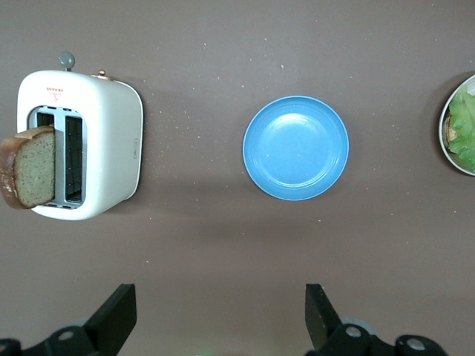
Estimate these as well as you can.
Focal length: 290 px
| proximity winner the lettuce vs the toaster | toaster |
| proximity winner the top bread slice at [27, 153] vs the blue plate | top bread slice |
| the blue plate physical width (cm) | 19.8 |
